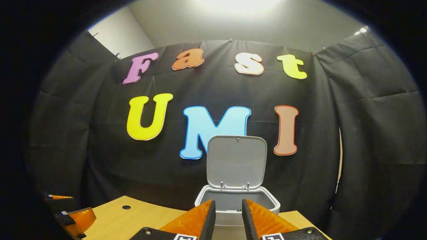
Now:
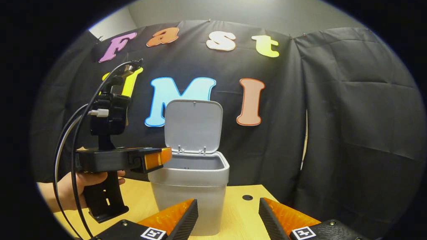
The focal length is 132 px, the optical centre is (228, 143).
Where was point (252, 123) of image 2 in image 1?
[289, 153]
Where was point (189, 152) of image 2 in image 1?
[232, 188]
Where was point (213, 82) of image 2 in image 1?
[248, 111]
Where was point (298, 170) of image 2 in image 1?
[333, 193]
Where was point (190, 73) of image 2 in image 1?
[223, 101]
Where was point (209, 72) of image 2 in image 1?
[243, 100]
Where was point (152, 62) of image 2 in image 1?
[181, 88]
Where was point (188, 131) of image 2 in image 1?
[232, 168]
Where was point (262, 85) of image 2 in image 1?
[296, 111]
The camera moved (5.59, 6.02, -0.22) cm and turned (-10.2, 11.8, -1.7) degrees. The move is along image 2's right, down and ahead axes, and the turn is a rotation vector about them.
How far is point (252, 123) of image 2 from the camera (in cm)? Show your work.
Match in image 1: (289, 153)
Lens distortion: too large to triangulate
Estimated depth ≈ 71.3 cm
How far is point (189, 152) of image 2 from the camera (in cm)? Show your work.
Match in image 1: (232, 188)
Lens distortion: too large to triangulate
Estimated depth ≈ 44.5 cm
